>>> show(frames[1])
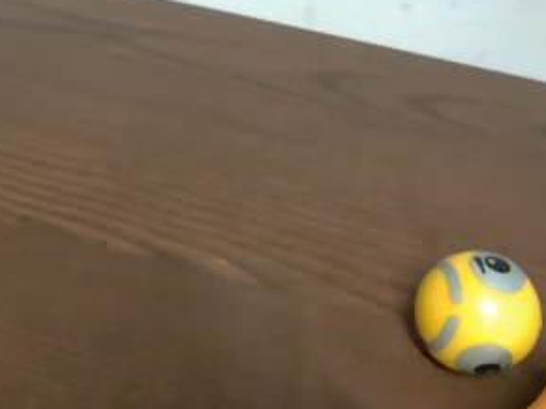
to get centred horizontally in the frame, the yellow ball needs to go left.
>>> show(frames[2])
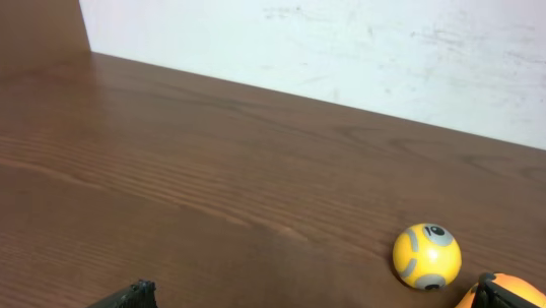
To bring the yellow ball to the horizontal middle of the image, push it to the left.
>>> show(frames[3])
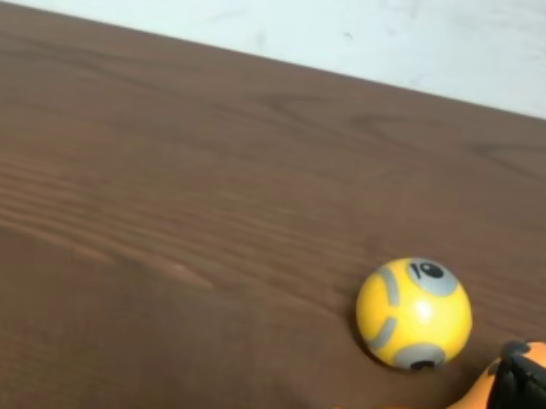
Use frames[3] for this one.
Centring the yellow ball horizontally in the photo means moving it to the left.
